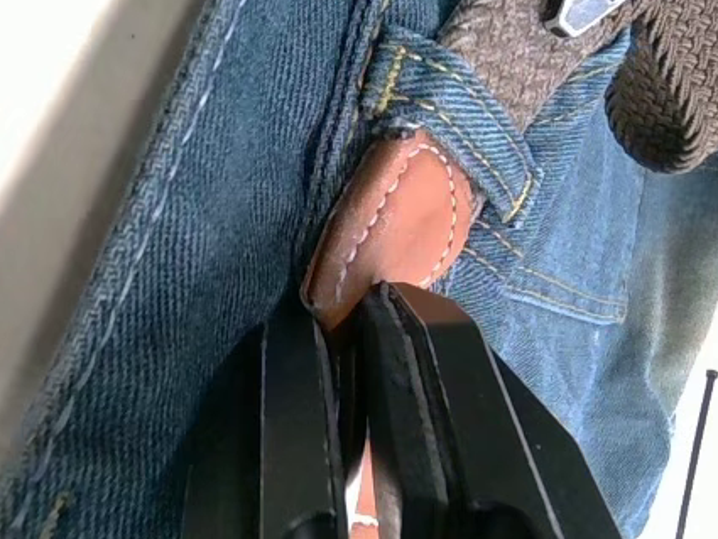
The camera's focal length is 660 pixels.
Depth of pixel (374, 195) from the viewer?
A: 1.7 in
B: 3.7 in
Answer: B
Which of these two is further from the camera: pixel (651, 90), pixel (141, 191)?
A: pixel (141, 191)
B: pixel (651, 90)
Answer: B
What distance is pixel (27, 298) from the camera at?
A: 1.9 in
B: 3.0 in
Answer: B
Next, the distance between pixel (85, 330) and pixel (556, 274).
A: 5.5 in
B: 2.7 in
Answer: A
